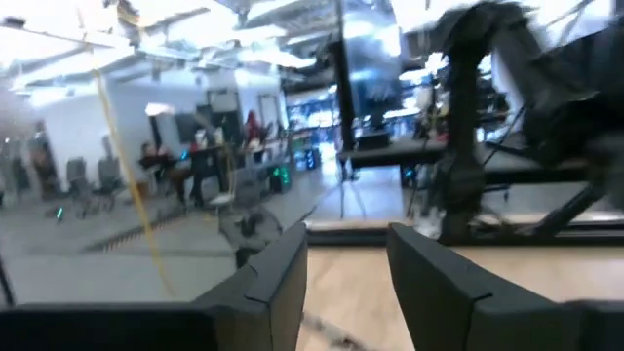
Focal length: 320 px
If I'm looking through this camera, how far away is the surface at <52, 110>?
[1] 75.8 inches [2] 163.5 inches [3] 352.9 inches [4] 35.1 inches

2

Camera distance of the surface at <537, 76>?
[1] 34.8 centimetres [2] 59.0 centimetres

1

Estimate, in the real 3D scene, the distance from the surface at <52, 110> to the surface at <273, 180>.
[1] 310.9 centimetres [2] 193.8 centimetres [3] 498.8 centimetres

1

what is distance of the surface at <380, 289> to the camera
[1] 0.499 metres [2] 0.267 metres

1

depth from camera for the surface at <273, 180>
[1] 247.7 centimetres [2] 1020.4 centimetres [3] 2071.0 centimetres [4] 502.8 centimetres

4

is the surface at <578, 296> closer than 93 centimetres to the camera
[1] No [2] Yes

2

